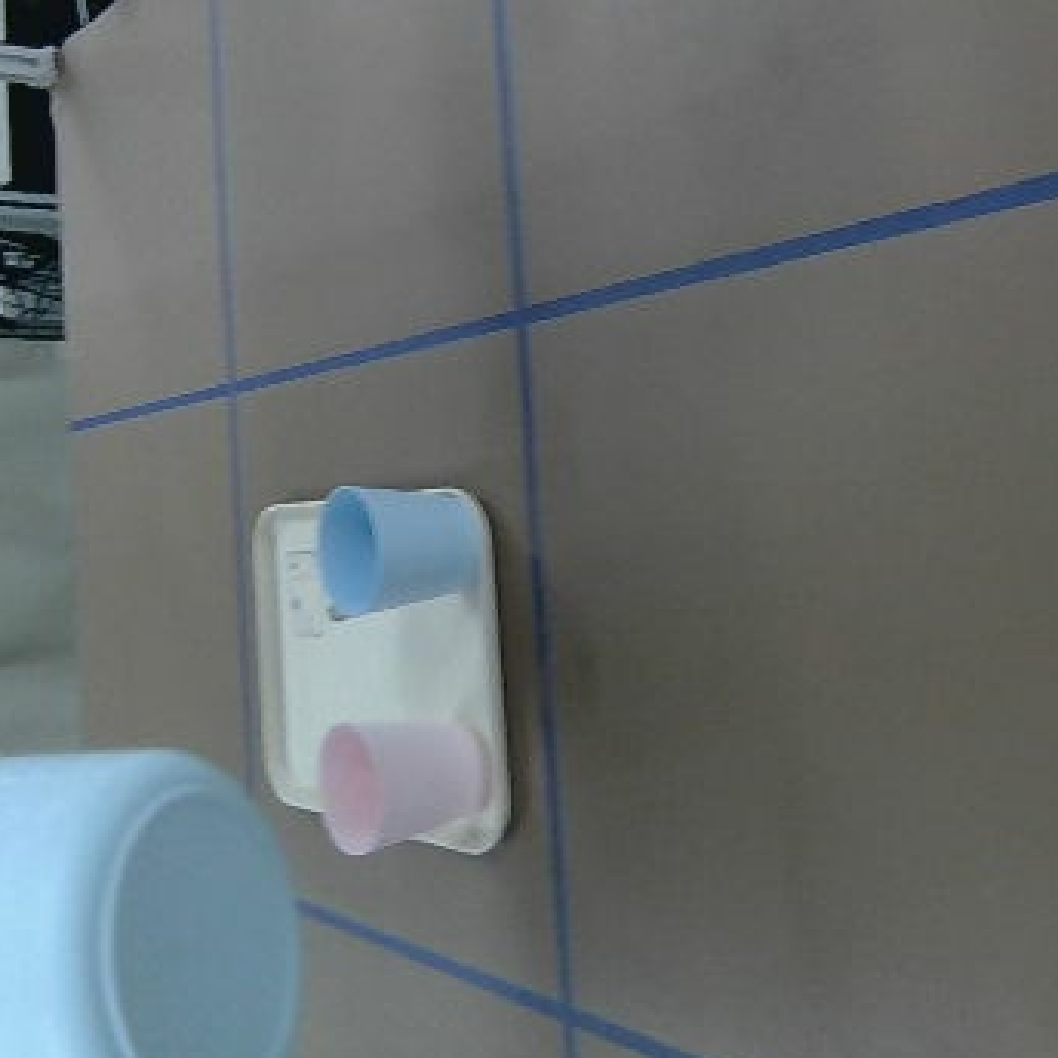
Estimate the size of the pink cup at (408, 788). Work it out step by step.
Real span ~ 10.1 cm
Endpoints: (321, 788), (487, 788)
Span in the image = 487 - 321 = 166 px
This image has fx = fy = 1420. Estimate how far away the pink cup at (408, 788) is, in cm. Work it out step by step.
Depth = focal length * real span / span in the image = 1420 * 10.1 / 166 = 86.4 cm
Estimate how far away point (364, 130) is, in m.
0.99
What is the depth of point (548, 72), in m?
0.82
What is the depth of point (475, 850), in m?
0.87
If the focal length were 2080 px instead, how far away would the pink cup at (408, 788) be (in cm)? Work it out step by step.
Depth = focal length * real span / span in the image = 2080 * 10.1 / 166 = 126.6 cm
